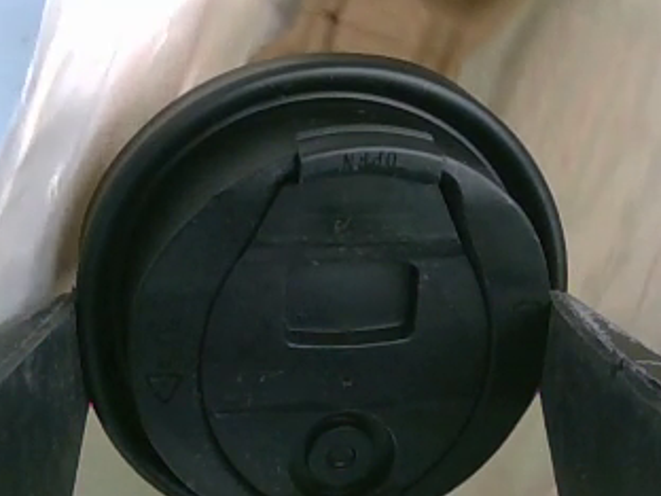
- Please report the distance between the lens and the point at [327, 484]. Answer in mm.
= 136
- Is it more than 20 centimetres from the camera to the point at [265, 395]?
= nope
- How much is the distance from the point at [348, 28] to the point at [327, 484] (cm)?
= 22.7
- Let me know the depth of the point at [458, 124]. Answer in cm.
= 13.4
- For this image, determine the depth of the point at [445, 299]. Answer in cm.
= 12.7
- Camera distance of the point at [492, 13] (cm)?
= 33.3
